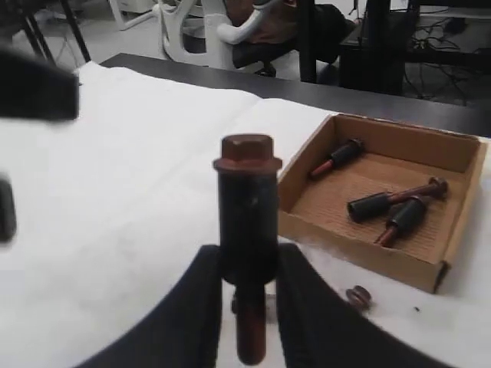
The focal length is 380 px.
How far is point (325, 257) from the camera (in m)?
0.330
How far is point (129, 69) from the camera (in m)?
0.726
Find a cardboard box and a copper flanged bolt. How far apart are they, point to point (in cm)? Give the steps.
Cardboard box: at (404, 155), depth: about 40.8 cm
Copper flanged bolt: at (358, 297), depth: about 28.3 cm
Difference across the image: about 14.0 cm
Depth difference = 40.8 - 28.3 = 12.5 cm
Straight-line distance = sqrt(difference across the image^2 + depth difference^2) = sqrt(14.0^2 + 12.5^2) = 18.8 cm
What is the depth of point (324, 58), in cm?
206.6
